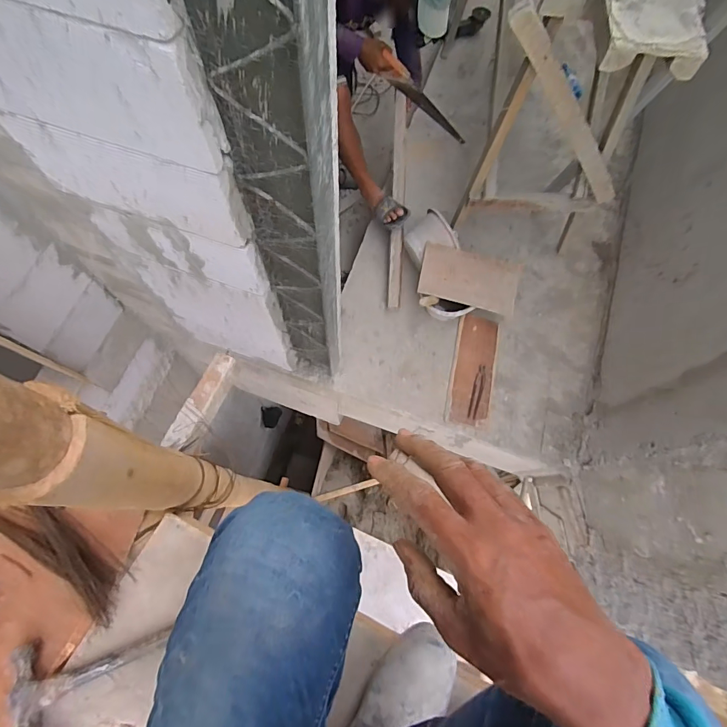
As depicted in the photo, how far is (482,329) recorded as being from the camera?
1.657m

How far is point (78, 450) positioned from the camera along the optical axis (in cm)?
32.3

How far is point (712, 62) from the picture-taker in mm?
1305

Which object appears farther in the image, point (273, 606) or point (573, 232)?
point (573, 232)

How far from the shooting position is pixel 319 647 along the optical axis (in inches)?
11.62

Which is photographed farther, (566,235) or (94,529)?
(566,235)

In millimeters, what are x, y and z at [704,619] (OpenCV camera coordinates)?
(784, 590, 970)

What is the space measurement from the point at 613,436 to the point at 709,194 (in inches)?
30.05

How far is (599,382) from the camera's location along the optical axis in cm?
154.5

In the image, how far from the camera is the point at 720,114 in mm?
1250

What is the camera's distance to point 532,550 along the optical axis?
225mm

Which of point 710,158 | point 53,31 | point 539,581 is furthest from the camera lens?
point 710,158

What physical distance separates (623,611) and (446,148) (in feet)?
5.967

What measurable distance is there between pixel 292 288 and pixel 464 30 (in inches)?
71.31

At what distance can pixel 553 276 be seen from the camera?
179.8 cm

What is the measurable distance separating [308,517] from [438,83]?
228.7cm

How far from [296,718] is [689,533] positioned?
3.575 ft

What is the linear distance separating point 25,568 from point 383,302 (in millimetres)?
1333

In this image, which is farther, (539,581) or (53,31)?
(53,31)

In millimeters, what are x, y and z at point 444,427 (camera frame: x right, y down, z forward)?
(305, 243, 1590)

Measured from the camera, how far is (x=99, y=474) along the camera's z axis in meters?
0.357

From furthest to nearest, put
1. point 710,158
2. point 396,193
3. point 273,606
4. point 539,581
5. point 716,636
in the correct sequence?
point 396,193
point 710,158
point 716,636
point 273,606
point 539,581

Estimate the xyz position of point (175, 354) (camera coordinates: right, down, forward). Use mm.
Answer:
(-825, -40, 1850)
